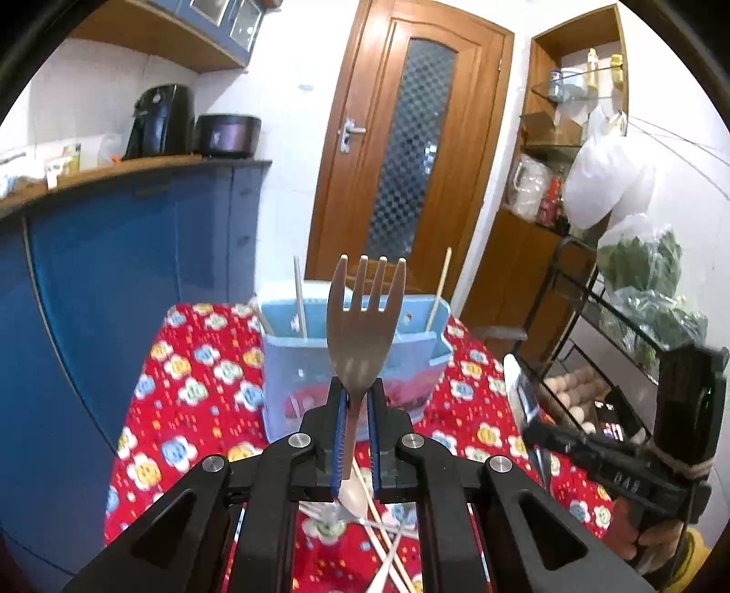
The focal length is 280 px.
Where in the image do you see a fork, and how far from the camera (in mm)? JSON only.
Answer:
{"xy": [365, 315], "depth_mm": 104}

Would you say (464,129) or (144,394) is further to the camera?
(464,129)

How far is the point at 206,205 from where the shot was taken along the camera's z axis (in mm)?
800

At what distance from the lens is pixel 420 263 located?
152.5 centimetres

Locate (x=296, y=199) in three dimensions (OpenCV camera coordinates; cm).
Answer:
(-32.8, -58.9, 136.9)

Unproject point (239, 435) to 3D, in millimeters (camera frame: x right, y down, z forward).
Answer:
(-128, 133, 261)

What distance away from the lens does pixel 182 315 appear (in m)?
0.416

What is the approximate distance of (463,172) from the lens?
4.179 ft

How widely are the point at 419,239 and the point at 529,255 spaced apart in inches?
24.88

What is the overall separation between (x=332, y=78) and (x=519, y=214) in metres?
1.129

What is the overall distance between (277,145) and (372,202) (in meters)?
0.589

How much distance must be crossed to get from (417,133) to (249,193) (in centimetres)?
87.2

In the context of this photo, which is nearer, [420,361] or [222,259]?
[420,361]

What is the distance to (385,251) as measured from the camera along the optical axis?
1504mm

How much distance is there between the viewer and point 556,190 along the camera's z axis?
870 millimetres

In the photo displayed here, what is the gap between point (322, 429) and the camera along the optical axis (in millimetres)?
90

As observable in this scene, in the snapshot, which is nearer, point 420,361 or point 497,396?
point 420,361

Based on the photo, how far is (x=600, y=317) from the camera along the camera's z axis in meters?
0.393
